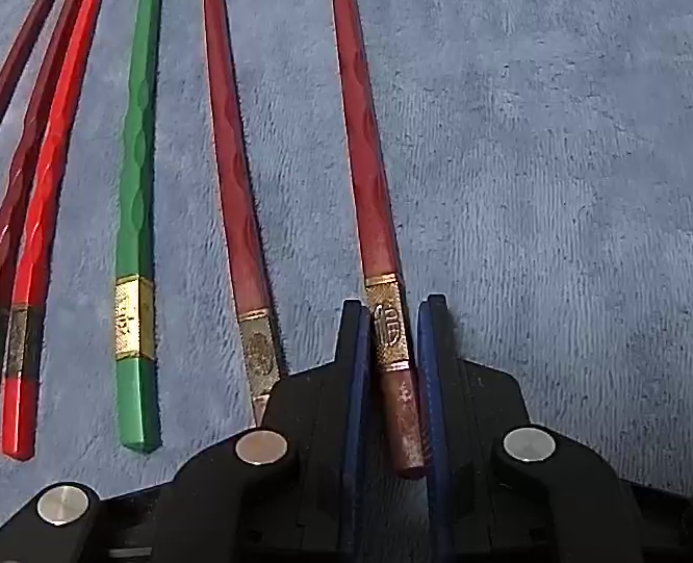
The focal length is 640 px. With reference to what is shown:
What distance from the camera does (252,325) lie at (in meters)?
0.137

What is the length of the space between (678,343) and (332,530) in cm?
7.7

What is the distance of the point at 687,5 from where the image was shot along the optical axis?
13.4cm

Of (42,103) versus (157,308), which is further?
(42,103)

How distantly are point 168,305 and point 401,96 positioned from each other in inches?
2.91

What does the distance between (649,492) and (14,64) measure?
0.221 meters

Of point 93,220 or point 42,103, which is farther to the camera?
point 42,103

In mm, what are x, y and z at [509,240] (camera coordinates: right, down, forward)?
(33, -8, 129)

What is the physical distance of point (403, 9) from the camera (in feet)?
0.518

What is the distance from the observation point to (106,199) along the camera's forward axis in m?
0.163

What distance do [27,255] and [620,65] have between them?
0.158m

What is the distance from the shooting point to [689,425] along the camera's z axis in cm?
10.6

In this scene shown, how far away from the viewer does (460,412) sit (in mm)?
92

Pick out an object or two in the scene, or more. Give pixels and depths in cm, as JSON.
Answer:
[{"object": "green chopstick", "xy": [138, 130], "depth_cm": 16.0}]

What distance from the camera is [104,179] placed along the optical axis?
0.166 meters

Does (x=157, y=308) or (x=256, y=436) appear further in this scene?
(x=157, y=308)

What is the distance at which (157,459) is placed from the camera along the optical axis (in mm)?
134

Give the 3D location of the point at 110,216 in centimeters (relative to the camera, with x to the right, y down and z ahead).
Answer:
(-6.2, -1.5, 16.1)
